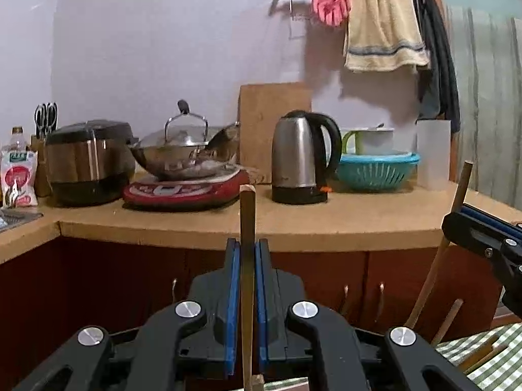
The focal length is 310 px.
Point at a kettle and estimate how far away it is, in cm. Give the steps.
Location: (302, 168)
Endpoints: (271, 156), (340, 158)
Span in pixels = sqrt((340 - 271)**2 + (158 - 156)**2) = 69 px
True span ~ 17.8 cm
Depth = focal length * true span / span in pixels = 310 * 17.8 / 69 = 80.0 cm
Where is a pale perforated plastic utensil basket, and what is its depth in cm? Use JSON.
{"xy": [361, 172], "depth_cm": 82.9}
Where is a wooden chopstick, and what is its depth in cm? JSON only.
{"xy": [460, 198], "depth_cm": 15.4}
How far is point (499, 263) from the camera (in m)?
0.11
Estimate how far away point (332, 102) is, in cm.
107.7
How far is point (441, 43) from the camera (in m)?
0.87
